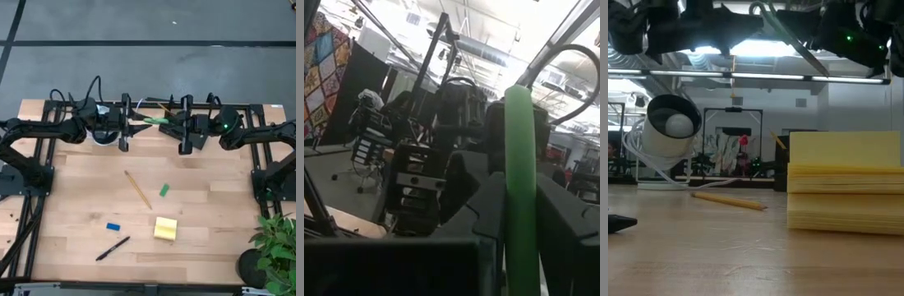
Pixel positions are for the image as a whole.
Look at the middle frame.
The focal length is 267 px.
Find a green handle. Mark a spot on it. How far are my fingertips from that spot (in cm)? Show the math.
Where the fingertips would meet: at (518, 191), depth ≈ 10.9 cm
Green handle: at (520, 189), depth ≈ 9.1 cm
Ahead = object depth - fingertip depth = 9.1 - 10.9 = -1.8 cm
Right of the fingertips ≈ -0.1 cm
Down from the fingertips ≈ -0.4 cm
Distance = √(ahead² + right² + down²) = √((-1.8)² + (-0.1)² + (-0.4)²) = 1.8 cm
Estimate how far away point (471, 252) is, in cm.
3.7
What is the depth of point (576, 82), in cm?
461.4
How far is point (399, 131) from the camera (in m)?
2.058
